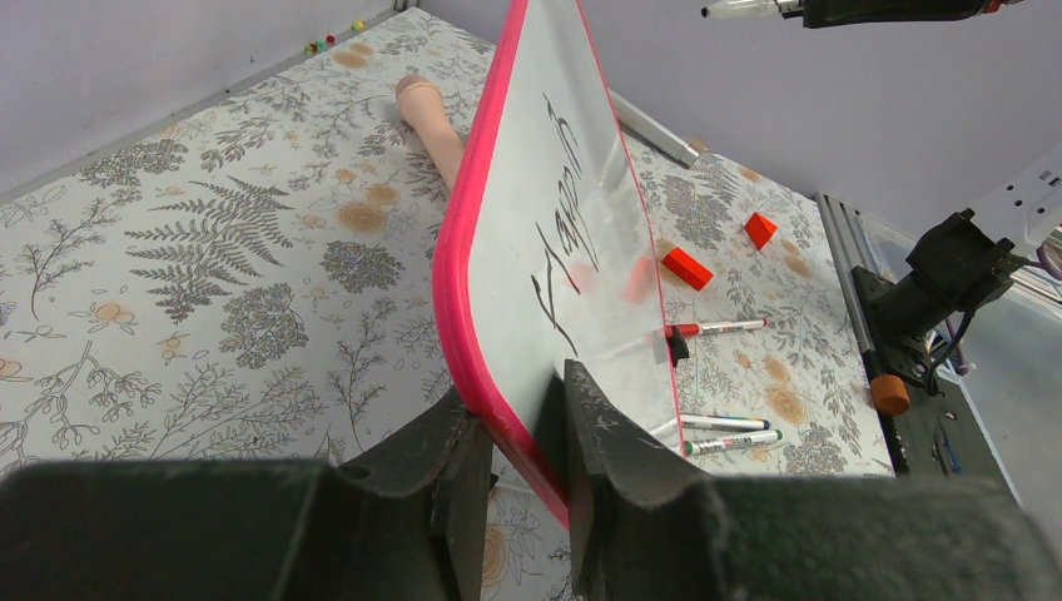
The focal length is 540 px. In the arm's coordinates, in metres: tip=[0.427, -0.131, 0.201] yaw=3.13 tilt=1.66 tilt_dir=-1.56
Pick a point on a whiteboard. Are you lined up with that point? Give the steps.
Whiteboard: pixel (544, 276)
Going straight down, the gripper lands at: (525, 373)
Offset right in the picture ≈ 0.002 m
Offset up in the picture ≈ 0.025 m
Picture right, in the arm's axes = (cos(yaw), sin(yaw)) = (cos(3.13), sin(3.13)) = (-1.000, 0.012)
Picture up, in the arm's axes = (-sin(yaw), cos(yaw)) = (-0.012, -1.000)
Move = offset right * picture right + offset up * picture up = 0.002 * (-1.000, 0.012) + 0.025 * (-0.012, -1.000) = (-0.002, -0.025) m
Target = tip + move = (0.427, -0.131) + (-0.002, -0.025) = (0.425, -0.156) m
Length of the move = sqrt((-0.002)^2 + (-0.025)^2) = 0.025 m
Lined up (within 0.02 m)? 0.025 >= 0.02, so no
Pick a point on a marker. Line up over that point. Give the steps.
Marker: pixel (698, 447)
Going straight down, the gripper lands at: (525, 373)
Offset right in the picture ≈ 0.198 m
Offset up in the picture ≈ 0.120 m (measured in the arm's xy plane; from this camera angle, the point appears below the landing spot)
Picture right, in the arm's axes = (cos(yaw), sin(yaw)) = (cos(3.13), sin(3.13)) = (-1.000, 0.012)
Picture up, in the arm's axes = (-sin(yaw), cos(yaw)) = (-0.012, -1.000)
Move = offset right * picture right + offset up * picture up = 0.198 * (-1.000, 0.012) + 0.120 * (-0.012, -1.000) = (-0.199, -0.118) m
Target = tip + move = (0.427, -0.131) + (-0.199, -0.118) = (0.228, -0.249) m
Length of the move = sqrt((-0.199)^2 + (-0.118)^2) = 0.231 m
Already lined up (within 0.02 m)? 0.231 >= 0.02, so no
